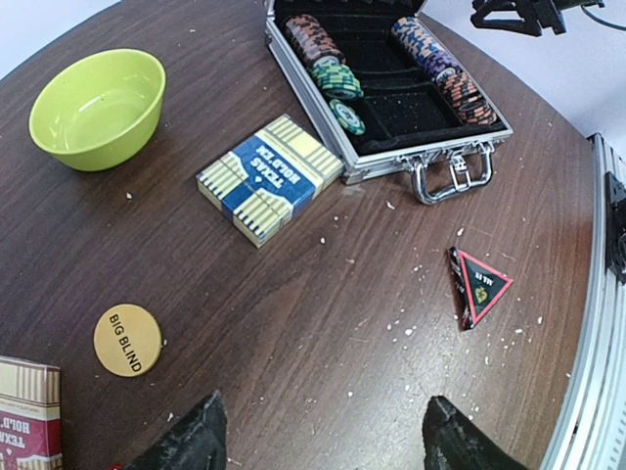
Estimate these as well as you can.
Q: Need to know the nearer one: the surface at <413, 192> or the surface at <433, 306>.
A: surface at <433, 306>
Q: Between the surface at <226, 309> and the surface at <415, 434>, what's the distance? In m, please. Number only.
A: 0.156
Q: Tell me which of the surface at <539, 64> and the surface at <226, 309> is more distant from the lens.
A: surface at <539, 64>
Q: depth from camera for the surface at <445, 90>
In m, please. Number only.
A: 0.310
